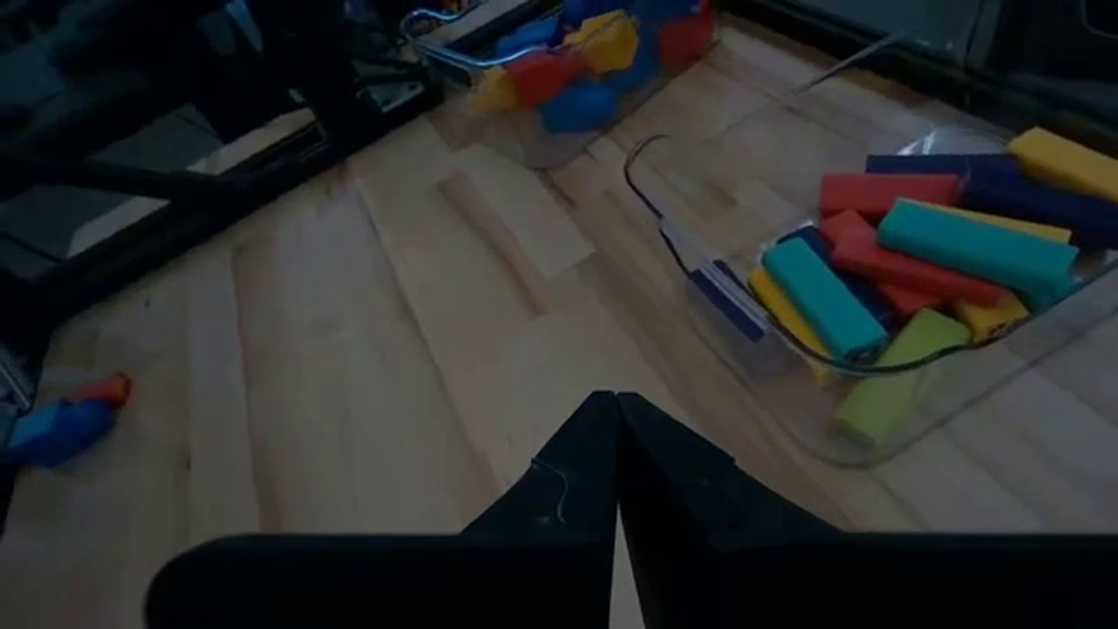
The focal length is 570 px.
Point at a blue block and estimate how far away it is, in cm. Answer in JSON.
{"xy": [844, 324], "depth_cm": 27.1}
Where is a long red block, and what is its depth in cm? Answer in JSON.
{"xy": [891, 268], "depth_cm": 28.5}
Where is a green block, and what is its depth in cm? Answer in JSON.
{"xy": [883, 399], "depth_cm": 26.0}
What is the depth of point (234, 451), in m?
0.39
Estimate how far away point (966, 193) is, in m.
0.29
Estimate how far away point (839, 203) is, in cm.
33.2
